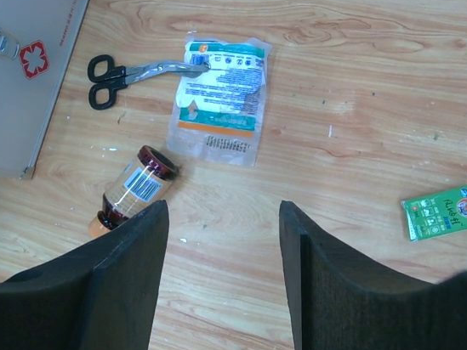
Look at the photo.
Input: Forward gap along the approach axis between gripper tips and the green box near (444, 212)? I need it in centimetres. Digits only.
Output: 7.9
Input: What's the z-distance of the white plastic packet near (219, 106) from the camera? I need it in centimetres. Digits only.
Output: 36.7
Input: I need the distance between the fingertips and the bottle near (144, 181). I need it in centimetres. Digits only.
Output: 20.3
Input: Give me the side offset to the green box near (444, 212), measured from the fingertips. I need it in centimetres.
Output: 17.4 to the right
